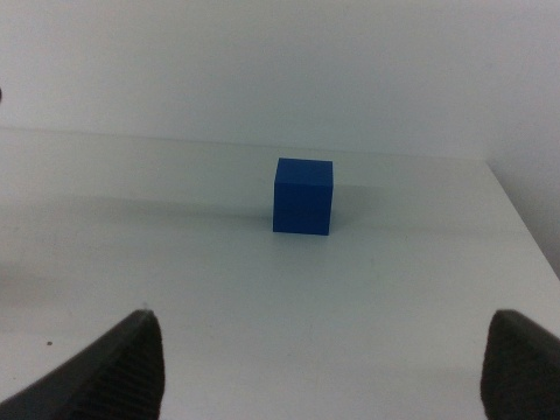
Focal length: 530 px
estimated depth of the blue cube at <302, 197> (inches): 18.0
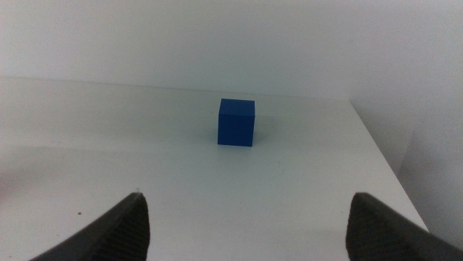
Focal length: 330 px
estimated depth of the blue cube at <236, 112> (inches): 18.0
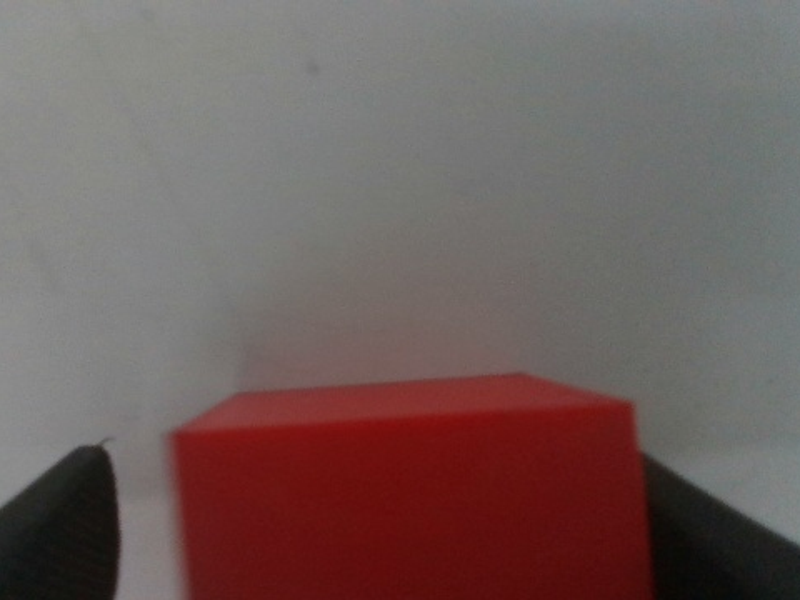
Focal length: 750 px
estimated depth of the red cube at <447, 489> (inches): 3.5
